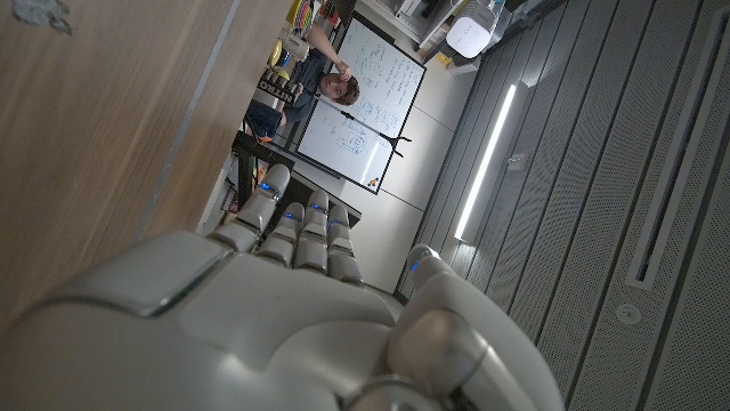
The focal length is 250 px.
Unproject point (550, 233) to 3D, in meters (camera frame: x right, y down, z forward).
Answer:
(1.090, 0.115, 1.449)

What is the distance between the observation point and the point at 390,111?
230.2cm

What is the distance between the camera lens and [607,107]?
1.41 meters

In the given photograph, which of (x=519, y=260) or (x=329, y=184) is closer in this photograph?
(x=519, y=260)

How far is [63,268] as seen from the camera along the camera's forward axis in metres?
0.23

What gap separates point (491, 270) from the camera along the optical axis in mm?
1727

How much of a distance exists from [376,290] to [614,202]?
75.87 inches

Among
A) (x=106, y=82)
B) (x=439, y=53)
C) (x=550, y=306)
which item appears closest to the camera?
(x=106, y=82)

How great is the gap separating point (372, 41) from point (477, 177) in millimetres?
1398

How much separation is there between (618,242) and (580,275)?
0.684 ft

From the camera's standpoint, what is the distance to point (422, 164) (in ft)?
8.84

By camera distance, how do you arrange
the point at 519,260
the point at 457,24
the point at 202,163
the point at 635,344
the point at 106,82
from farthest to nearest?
1. the point at 457,24
2. the point at 519,260
3. the point at 635,344
4. the point at 202,163
5. the point at 106,82

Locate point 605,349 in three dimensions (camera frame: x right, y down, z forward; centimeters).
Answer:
(103.1, 53.7, 106.4)

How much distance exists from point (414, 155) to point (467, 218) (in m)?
0.95

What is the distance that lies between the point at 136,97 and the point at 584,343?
164.1 cm

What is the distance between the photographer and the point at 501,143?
6.459 feet

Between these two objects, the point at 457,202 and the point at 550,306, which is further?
the point at 457,202

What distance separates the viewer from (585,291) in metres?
1.20

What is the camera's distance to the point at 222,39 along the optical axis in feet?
1.14

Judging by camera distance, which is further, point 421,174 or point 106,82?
point 421,174

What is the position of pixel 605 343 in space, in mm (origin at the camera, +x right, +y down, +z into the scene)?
(1039, 514, 1072)

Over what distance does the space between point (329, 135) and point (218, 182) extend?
1563mm

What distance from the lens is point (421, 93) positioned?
2629 millimetres
